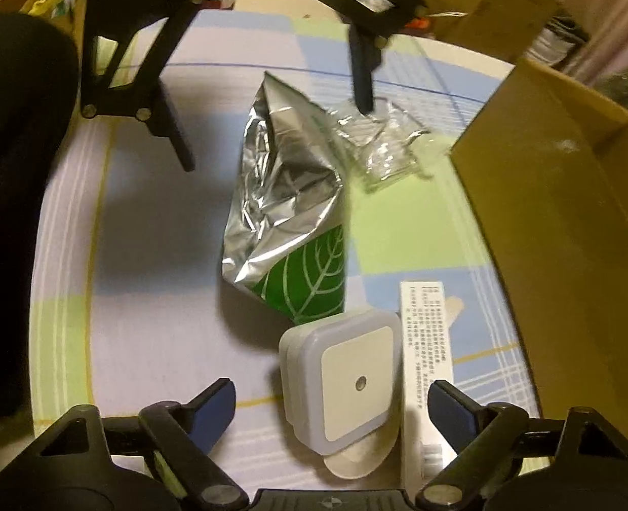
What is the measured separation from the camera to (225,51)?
0.307 m

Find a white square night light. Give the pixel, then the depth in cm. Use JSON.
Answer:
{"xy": [358, 380], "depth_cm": 14.6}

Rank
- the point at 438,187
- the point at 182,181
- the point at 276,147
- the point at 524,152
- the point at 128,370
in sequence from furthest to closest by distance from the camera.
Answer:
the point at 438,187 → the point at 524,152 → the point at 182,181 → the point at 276,147 → the point at 128,370

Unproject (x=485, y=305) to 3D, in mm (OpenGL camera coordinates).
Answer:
(125, -35, -255)

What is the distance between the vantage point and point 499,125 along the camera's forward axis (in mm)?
273

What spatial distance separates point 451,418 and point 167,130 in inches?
7.22

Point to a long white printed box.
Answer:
(426, 330)

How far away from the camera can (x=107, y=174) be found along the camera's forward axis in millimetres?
216

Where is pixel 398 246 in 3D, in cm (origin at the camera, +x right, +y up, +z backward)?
(5.8, 0.7, -25.5)

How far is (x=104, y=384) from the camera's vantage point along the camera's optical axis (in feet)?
0.529

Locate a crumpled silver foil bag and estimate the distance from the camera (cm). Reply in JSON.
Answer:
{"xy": [282, 198], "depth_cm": 18.9}

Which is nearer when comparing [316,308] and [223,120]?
[316,308]

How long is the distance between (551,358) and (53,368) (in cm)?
31.2

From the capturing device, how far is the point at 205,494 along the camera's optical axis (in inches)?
2.10

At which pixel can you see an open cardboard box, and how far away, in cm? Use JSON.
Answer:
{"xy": [586, 249], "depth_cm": 19.9}

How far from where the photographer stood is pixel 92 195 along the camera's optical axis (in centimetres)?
20.7

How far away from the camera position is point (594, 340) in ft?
0.619

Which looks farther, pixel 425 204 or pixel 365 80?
pixel 425 204

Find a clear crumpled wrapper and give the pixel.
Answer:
(383, 147)

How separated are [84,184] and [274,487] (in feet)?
0.694

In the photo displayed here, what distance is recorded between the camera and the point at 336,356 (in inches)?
5.42

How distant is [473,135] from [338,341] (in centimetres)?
25.5
